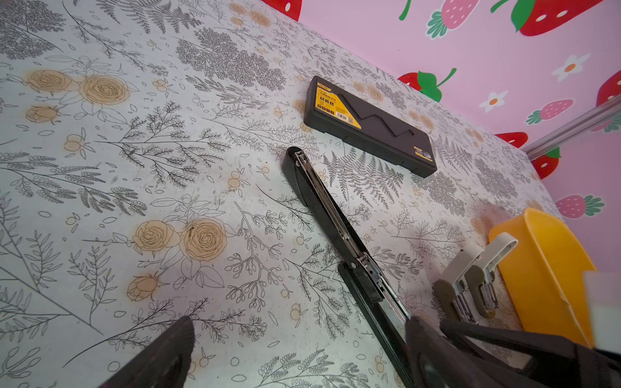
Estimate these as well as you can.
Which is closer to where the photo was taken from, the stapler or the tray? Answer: stapler
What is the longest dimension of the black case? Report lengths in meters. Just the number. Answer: 0.252
